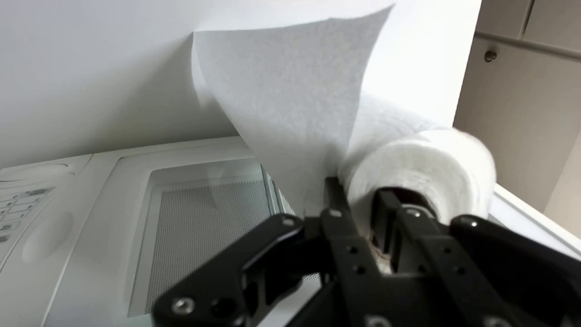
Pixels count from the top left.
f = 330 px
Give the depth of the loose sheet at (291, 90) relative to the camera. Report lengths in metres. Roughly 0.192m from the viewpoint.
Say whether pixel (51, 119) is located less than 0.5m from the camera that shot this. yes
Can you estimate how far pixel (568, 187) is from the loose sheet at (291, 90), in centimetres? I'd say 77.2cm.
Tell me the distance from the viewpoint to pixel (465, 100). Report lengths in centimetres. Roughly 94.4cm.
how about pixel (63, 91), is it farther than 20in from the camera no
